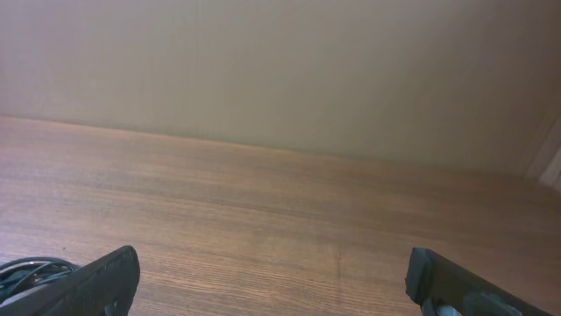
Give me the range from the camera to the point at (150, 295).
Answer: Roughly 28 centimeters
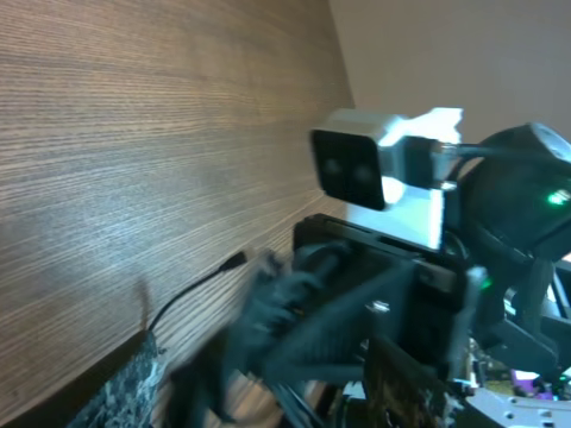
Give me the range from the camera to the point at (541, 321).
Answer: Roughly 25 centimeters
